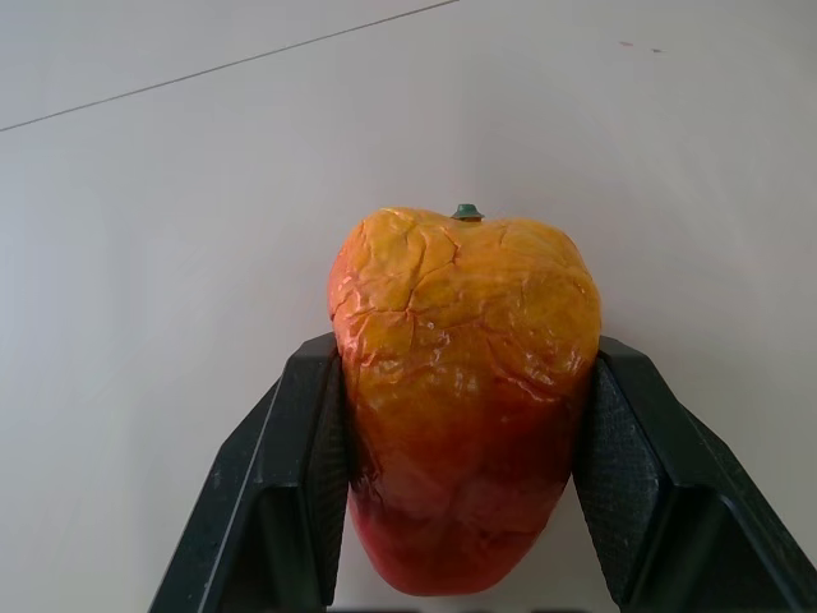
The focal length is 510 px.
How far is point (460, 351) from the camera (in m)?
0.073
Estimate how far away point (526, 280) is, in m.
0.076
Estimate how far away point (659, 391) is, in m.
0.070
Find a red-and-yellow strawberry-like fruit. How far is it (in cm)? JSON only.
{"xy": [466, 319], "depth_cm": 7.4}
